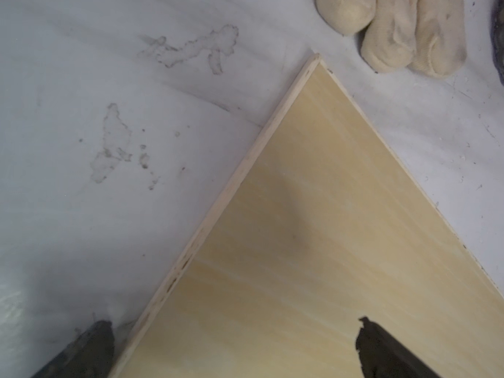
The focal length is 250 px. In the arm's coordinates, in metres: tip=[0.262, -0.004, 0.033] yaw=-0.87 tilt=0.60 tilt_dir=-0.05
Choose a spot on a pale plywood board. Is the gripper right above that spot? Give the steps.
Pale plywood board: pixel (330, 244)
Going straight down, the gripper lands at: (225, 315)
Gap right in the image ≈ 0.060 m
Gap up in the image ≈ 0.024 m
Image right, in the arm's axes = (cos(yaw), sin(yaw)) = (cos(-0.87), sin(-0.87)) = (0.645, -0.764)
Image up, in the arm's axes = (-sin(yaw), cos(yaw)) = (0.764, 0.645)
Move = gap right × image right + gap up × image up = 0.060 × (0.645, -0.764) + 0.024 × (0.764, 0.645) = (0.057, -0.030) m
Target = tip + move = (0.262, -0.004) + (0.057, -0.030) = (0.319, -0.034) m
Distance to move = √(0.057² + (-0.030)²) = 0.064 m
Lined up (within 0.02 m)? 0.064 ≥ 0.02, so no
